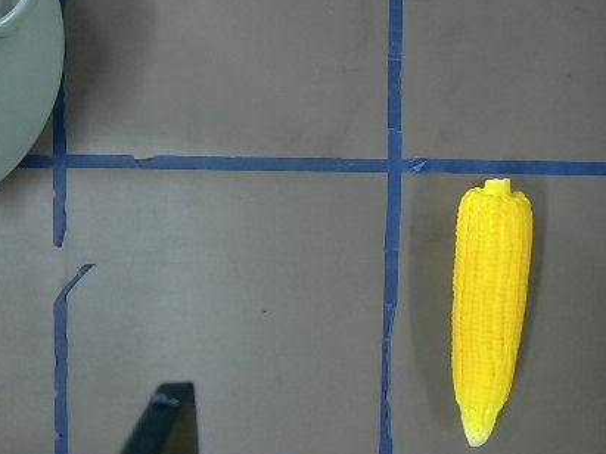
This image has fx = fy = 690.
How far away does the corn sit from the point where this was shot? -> 45.0 cm
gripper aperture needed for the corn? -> 4.8 cm
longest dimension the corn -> 18.7 cm
